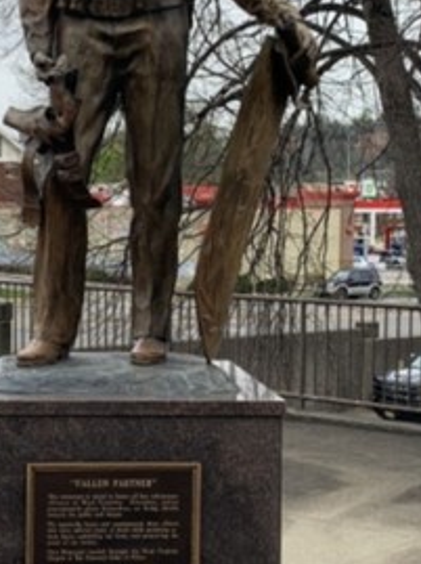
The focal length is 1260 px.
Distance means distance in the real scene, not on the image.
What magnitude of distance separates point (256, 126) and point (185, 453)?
4.37 ft

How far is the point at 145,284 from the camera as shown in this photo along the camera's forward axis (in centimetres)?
552

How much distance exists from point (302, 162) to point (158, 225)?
340 inches

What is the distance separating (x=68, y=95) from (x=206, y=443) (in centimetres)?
149

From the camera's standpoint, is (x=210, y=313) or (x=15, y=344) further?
(x=15, y=344)

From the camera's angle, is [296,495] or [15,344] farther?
[15,344]

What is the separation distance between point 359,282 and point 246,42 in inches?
1285

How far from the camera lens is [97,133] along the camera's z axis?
17.2 ft

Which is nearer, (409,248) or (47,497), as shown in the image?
(47,497)

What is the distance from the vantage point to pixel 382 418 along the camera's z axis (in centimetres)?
1233

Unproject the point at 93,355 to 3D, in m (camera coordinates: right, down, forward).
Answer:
(-0.53, 0.33, 5.69)

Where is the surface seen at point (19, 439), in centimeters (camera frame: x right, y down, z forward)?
(-72, 59, 471)

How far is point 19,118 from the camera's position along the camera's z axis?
505 centimetres

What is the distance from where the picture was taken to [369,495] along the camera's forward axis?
29.2 ft

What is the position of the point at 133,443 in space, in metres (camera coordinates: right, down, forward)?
(-0.29, 0.61, 4.77)

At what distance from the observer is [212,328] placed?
5.35 meters

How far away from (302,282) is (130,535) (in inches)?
382

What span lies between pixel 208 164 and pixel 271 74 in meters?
9.52

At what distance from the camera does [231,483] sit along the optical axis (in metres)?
4.84

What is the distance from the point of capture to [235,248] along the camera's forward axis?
5227 mm

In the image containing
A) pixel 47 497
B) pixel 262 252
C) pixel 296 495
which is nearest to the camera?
pixel 47 497

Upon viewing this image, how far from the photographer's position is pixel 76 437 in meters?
4.74

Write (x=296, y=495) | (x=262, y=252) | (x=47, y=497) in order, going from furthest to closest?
(x=262, y=252) → (x=296, y=495) → (x=47, y=497)
